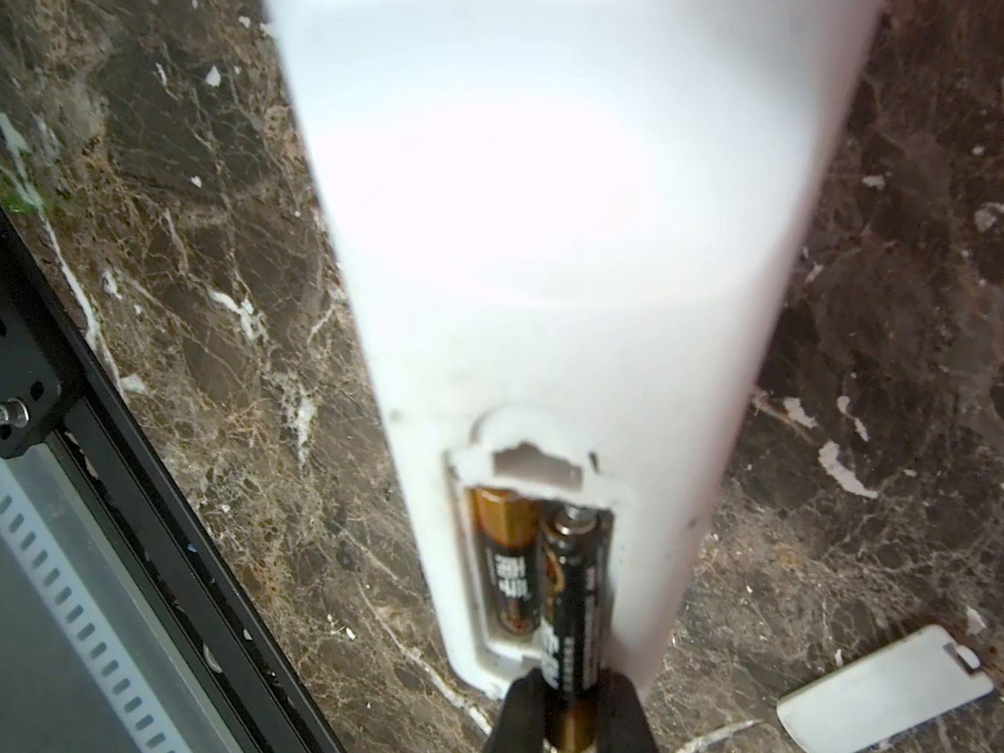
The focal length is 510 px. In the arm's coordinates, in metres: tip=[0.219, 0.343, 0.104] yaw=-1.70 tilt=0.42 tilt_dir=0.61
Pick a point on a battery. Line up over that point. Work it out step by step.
Battery: at (573, 714)
Spot straight below the gripper: (559, 705)
Gap right in the image ≈ 0.004 m
Gap up in the image ≈ 0.003 m
Image right, in the arm's axes = (cos(yaw), sin(yaw)) = (cos(-1.70), sin(-1.70)) = (-0.129, -0.992)
Image up, in the arm's axes = (-sin(yaw), cos(yaw)) = (0.992, -0.129)
Move = gap right · image right + gap up · image up = 0.004 · (-0.129, -0.992) + 0.003 · (0.992, -0.129) = (0.002, -0.004) m
New position = tip + move = (0.219, 0.343) + (0.002, -0.004) = (0.221, 0.339) m
Length of the move = √(0.002² + (-0.004)²) = 0.004 m
Lined up before the move (within 0.02 m)? 0.004 < 0.02, so yes
